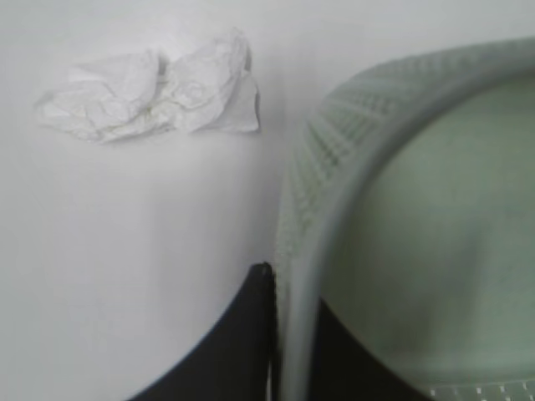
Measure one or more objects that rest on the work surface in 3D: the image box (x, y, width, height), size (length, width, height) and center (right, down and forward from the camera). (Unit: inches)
1. crumpled white tissue: [36, 29, 222, 113], [3.7, 1.6, 1.3], [-2.1, -1.8, 7.2] in

